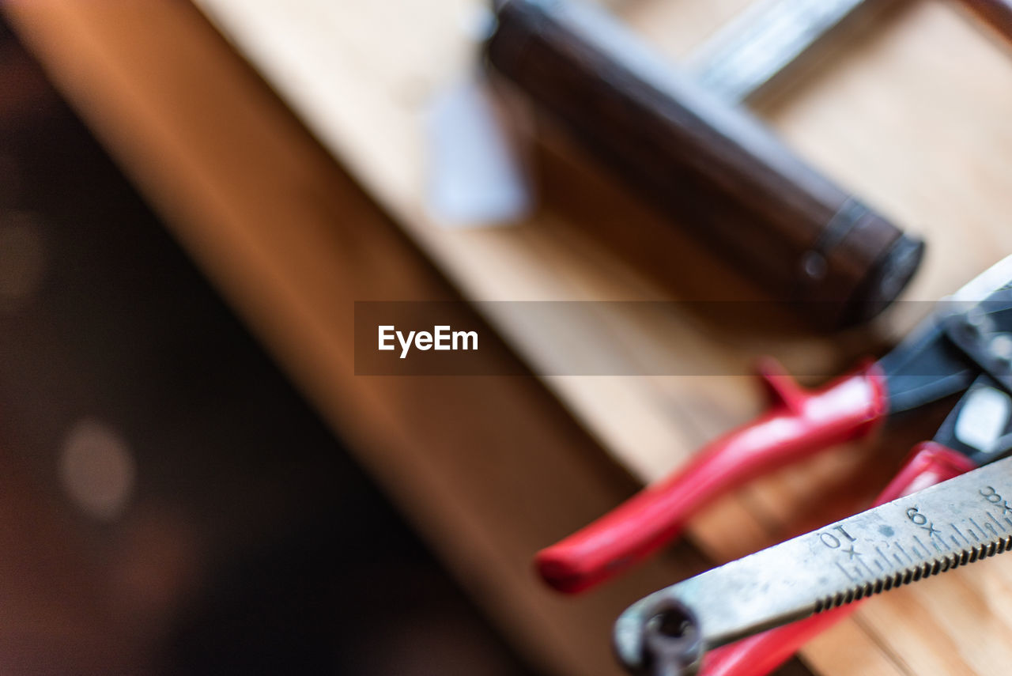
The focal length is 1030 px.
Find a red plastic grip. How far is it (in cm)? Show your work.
Position in the image: (718, 474)
Endpoints: (545, 578), (878, 375)
Apparent size = sqrt((878 - 545)**2 + (578 - 375)**2) = 390 px
Physical size ~ 10.8 cm
Distance from the camera = focal length * physical size / apparent size = 1030 * 10.8 / 390 = 28.5 cm
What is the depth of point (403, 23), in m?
0.39
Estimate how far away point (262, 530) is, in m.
0.41
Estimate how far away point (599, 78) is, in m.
0.33
